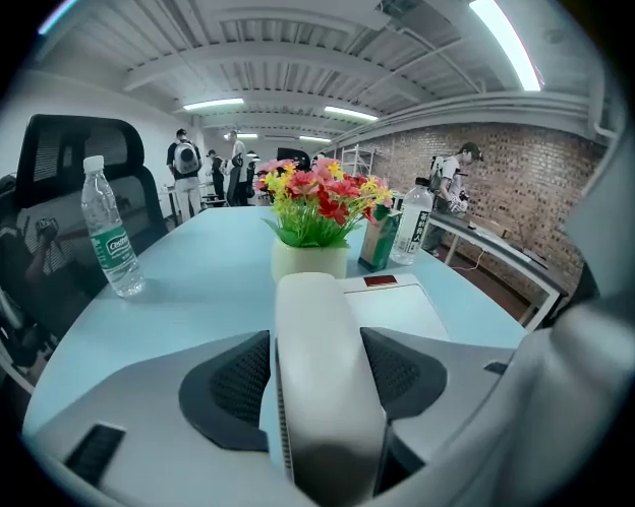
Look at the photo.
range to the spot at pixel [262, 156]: 432.1 centimeters
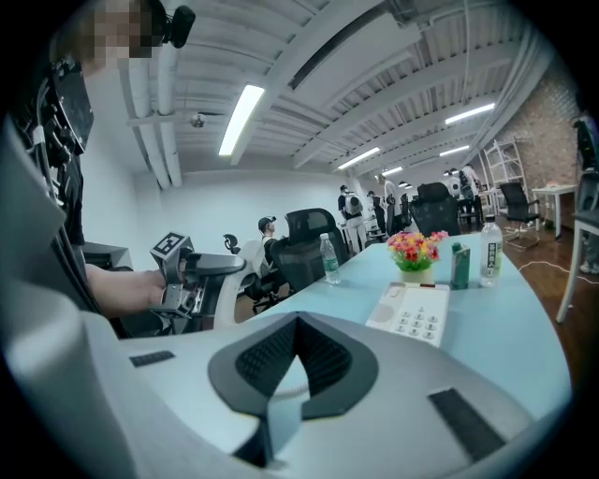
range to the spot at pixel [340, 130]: 235.7 centimeters
